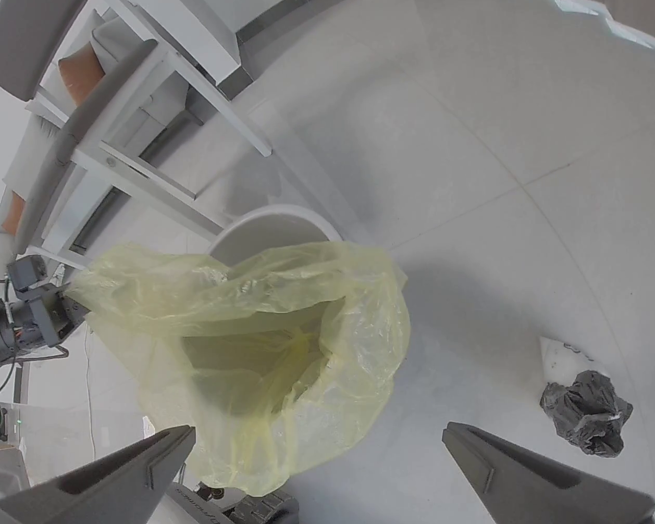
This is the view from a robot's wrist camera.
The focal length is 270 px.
(1) Depth estimate for the point at (440, 454), please.
Solution: ~313 millimetres.
(2) Which object has the greater depth, the point at (494, 117) or the point at (88, 280)?
Solution: The point at (494, 117).
(3) Which one's nearer, the point at (514, 381) or the point at (460, 229)?
Solution: The point at (514, 381).
(4) Hey, which is nearer the camera, the point at (125, 77) or the point at (217, 141)?
Solution: The point at (125, 77).
